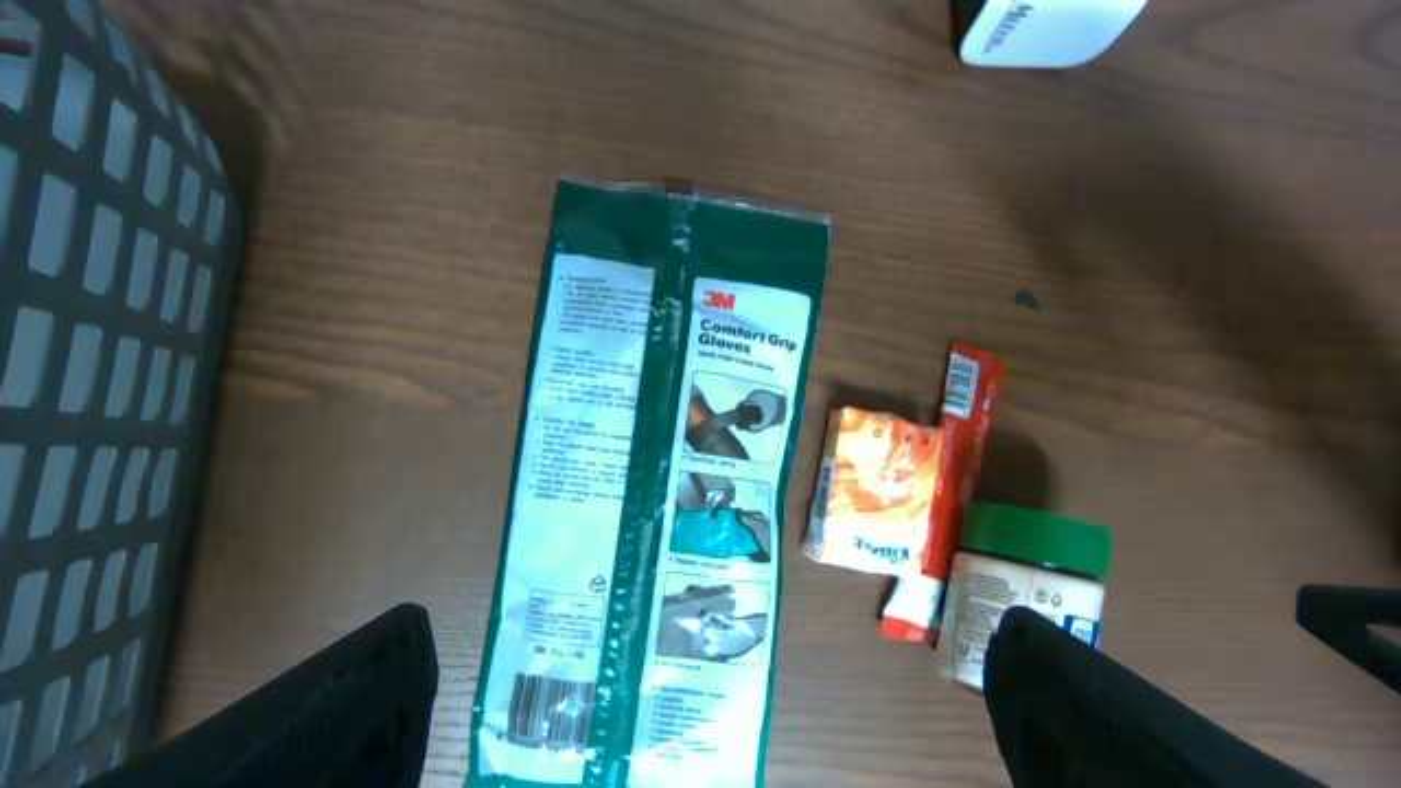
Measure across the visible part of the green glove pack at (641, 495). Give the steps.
True size ≈ 12.9 cm
Endpoints: (512, 479), (782, 513)
Apparent size = sqrt((782 - 512)^2 + (513 - 479)^2) = 272 px
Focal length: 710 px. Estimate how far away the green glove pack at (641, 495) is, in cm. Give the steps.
Distance = focal length * true size / apparent size = 710 * 12.9 / 272 = 33.7 cm
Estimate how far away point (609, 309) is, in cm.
34.1
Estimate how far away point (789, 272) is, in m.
0.36
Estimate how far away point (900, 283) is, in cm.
37.9
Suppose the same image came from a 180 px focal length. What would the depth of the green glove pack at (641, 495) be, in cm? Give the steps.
Distance = focal length * true size / apparent size = 180 * 12.9 / 272 = 8.5 cm
